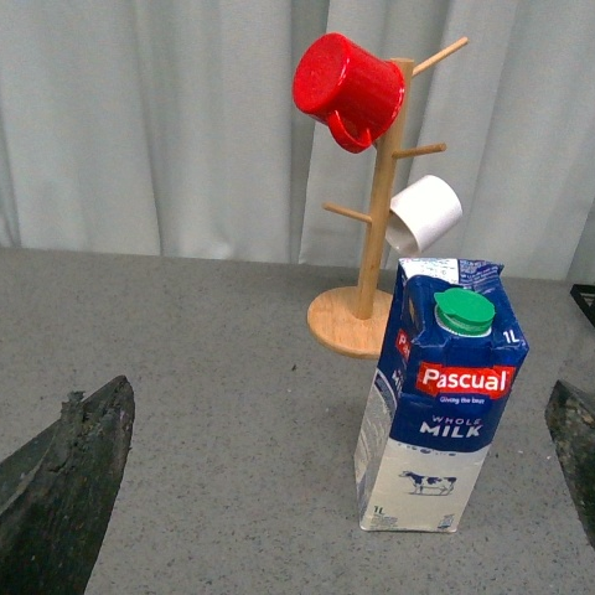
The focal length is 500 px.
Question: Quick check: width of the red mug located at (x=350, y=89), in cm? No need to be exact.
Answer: 9 centimeters

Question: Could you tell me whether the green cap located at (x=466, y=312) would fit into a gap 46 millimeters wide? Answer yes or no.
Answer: Yes

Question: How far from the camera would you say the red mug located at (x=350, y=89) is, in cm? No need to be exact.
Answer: 39 centimeters

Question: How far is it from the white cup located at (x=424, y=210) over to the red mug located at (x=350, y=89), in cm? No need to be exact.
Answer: 17 centimeters

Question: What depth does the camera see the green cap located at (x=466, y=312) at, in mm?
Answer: 272 millimeters

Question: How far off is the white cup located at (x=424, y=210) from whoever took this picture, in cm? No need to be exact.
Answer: 51 centimeters

